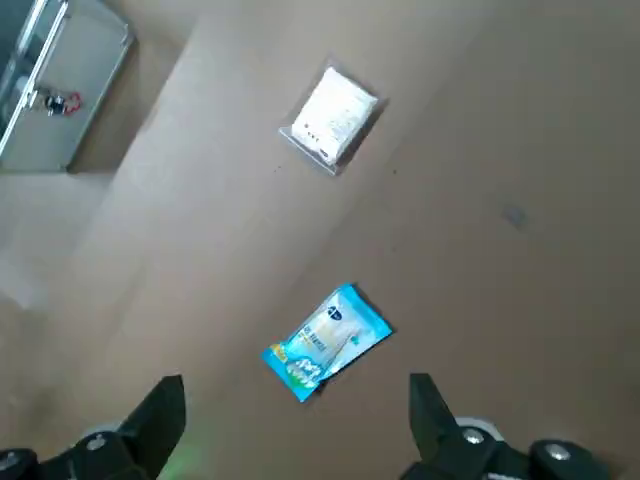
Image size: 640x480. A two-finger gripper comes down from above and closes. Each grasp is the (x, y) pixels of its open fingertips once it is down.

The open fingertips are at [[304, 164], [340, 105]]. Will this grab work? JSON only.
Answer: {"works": false, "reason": "finger_hits_object"}

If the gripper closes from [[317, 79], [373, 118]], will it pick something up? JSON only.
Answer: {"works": true}

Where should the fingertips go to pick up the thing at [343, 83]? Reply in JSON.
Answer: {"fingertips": [[305, 99], [362, 138]]}

